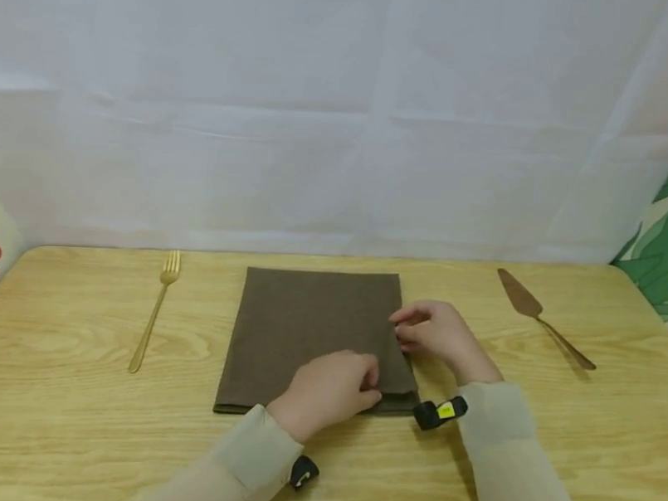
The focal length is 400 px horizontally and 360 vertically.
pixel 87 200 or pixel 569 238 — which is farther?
pixel 569 238

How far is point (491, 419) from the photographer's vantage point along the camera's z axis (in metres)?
0.397

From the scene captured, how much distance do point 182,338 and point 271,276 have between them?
15.3 centimetres

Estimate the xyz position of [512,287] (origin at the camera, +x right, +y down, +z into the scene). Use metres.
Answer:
(0.296, 0.068, 0.659)

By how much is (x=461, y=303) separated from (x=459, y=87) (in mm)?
348

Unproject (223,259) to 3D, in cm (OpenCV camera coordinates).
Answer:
(-17.7, 1.5, 66.2)

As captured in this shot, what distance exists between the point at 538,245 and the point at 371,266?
0.295 meters

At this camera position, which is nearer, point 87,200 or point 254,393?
point 254,393

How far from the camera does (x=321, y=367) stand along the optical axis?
1.419 feet

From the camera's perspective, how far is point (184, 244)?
65.6 cm

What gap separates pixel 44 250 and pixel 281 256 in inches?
14.17

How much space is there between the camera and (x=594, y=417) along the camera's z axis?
0.501 metres

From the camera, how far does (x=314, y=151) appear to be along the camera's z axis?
1.780 ft

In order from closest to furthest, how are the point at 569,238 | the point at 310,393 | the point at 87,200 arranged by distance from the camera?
the point at 310,393 < the point at 87,200 < the point at 569,238

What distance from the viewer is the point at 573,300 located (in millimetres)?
651

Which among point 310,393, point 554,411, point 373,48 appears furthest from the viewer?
point 554,411

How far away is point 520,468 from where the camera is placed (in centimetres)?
38.1

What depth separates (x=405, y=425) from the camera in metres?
0.483

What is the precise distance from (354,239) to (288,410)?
0.340 metres

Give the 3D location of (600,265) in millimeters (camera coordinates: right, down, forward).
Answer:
(482, 29, 711)

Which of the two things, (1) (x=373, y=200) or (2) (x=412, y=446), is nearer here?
(2) (x=412, y=446)

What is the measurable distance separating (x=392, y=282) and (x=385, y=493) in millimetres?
303

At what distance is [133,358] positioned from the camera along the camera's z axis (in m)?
0.519
